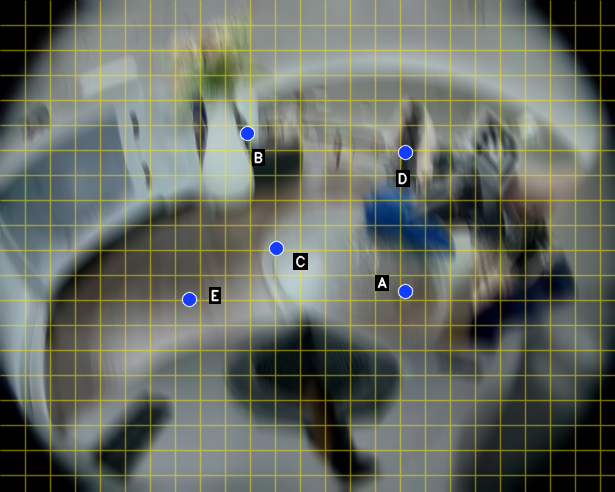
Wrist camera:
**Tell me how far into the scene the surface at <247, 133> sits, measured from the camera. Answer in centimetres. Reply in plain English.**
The range from the camera to the surface at <247, 133> is 288.0cm.

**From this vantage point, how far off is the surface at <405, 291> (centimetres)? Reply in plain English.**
The photo places the surface at <405, 291> at a depth of 14.2cm.

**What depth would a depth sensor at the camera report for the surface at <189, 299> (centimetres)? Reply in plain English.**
Looking through the camera, the surface at <189, 299> is about 11.9cm away.

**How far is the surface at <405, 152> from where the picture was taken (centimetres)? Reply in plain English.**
The camera sees the surface at <405, 152> at a depth of 52.9cm.

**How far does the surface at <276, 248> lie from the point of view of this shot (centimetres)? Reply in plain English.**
The estimated depth of the surface at <276, 248> from the camera is 17.7cm.

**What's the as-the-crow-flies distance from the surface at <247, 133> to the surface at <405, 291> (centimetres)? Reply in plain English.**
The real-world distance between the surface at <247, 133> and the surface at <405, 291> is approximately 422.1cm.

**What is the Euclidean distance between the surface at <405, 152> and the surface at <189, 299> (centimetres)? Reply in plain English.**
The distance separating the surface at <405, 152> and the surface at <189, 299> is roughly 86.6cm.

